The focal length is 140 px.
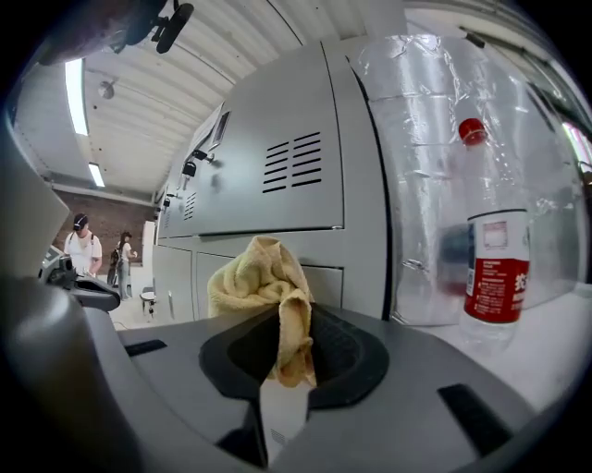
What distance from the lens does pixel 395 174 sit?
149 mm

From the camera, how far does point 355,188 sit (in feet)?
0.341

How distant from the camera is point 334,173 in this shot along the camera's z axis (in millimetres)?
113

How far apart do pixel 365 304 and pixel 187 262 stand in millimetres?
342

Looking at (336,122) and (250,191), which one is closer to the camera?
(336,122)

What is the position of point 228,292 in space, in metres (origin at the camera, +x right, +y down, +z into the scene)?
(-0.058, 0.048, 0.105)

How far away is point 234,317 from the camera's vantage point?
0.245 ft

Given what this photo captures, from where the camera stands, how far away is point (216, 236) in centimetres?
19.7

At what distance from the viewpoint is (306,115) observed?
0.435 feet

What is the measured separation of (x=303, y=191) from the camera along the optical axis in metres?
0.126

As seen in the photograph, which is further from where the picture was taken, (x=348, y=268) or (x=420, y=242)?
(x=420, y=242)

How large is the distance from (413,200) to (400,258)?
0.071 metres

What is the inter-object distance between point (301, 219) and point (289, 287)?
0.060 meters

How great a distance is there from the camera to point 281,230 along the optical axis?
13.4 cm

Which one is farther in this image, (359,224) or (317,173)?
(317,173)

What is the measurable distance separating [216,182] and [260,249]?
165 mm

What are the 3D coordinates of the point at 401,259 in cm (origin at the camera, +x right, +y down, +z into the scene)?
(12.2, 2.8, 13.9)
